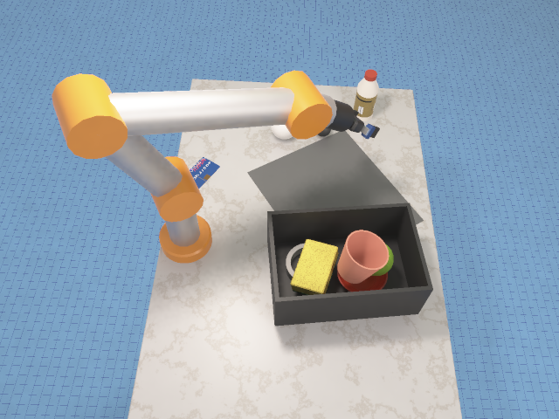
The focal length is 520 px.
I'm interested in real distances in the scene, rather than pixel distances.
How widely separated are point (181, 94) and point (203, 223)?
391 millimetres

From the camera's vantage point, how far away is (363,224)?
44.52 inches

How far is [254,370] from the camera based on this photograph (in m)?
1.009

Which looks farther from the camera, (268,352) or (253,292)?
(253,292)

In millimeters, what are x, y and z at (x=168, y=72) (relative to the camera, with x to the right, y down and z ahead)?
(-542, -666, 2563)

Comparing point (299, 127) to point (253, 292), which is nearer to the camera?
point (299, 127)

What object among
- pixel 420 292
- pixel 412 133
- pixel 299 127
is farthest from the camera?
pixel 412 133

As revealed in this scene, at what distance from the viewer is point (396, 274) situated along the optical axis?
1.125 metres

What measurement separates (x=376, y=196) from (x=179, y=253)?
480 millimetres

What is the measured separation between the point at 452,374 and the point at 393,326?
0.469 ft

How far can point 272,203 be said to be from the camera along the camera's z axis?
4.022 feet

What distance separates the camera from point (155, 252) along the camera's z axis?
2.007 meters

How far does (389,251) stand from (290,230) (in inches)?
8.51

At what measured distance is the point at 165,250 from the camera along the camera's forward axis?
1116 mm

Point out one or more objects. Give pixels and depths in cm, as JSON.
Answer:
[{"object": "card", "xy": [203, 171], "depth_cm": 127.5}, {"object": "cup", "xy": [362, 253], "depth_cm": 104.7}, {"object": "sponge", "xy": [314, 268], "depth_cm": 105.3}, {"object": "bottle", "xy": [366, 95], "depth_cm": 130.4}]

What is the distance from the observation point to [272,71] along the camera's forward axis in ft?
8.492

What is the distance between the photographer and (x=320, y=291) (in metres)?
1.027

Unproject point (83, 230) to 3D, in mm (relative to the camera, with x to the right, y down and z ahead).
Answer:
(-762, 80, 2057)
